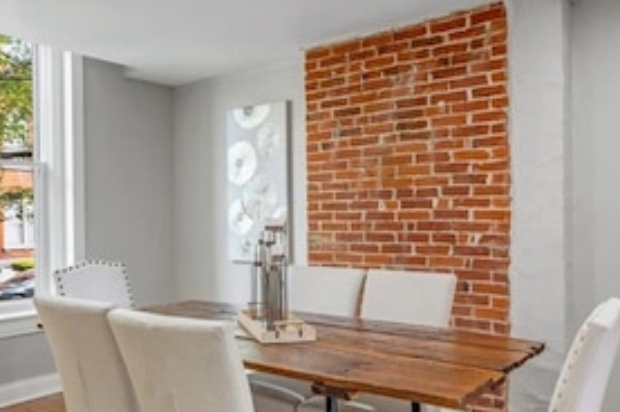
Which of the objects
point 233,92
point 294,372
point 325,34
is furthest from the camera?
point 233,92

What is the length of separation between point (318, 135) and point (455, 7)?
1.13m

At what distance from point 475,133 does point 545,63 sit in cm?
47

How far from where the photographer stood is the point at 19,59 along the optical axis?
4.14m

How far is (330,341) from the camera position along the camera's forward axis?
2.13 meters

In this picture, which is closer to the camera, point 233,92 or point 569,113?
point 569,113

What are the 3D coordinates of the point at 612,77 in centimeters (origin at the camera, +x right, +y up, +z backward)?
(148, 63, -305)

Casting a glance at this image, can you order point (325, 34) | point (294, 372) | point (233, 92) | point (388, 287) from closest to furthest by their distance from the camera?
point (294, 372), point (388, 287), point (325, 34), point (233, 92)

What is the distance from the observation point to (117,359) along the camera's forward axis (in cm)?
176

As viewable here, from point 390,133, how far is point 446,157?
0.39 metres

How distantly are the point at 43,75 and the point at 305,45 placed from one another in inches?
73.7

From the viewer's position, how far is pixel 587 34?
3.12m

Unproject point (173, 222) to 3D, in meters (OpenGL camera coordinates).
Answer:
(-1.15, -0.15, -5.01)

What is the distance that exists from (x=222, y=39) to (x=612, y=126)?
2249 millimetres

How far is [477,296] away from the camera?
323 cm

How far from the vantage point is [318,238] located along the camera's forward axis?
3.91 meters

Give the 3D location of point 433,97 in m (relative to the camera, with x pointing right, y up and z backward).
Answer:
(0.68, 0.60, -3.42)

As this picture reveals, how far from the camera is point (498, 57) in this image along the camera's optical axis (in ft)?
10.5

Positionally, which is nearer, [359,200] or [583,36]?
[583,36]

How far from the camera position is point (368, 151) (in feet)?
12.1

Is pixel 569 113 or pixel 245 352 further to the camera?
pixel 569 113

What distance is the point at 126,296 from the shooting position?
10.4 feet

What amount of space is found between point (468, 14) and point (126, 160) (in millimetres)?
2729
